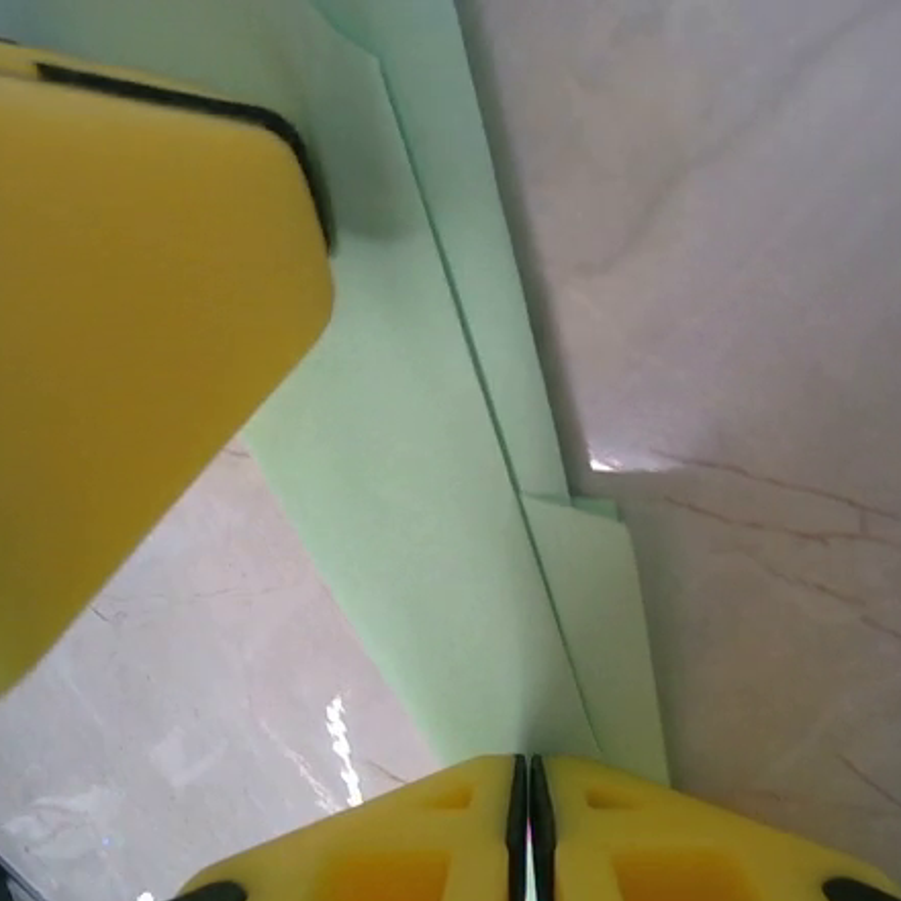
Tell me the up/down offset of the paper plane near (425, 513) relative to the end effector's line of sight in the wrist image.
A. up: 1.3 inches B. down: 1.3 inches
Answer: A. up: 1.3 inches
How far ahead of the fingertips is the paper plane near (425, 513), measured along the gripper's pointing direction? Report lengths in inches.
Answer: 0.4 inches
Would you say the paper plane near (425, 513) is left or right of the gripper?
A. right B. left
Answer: B. left
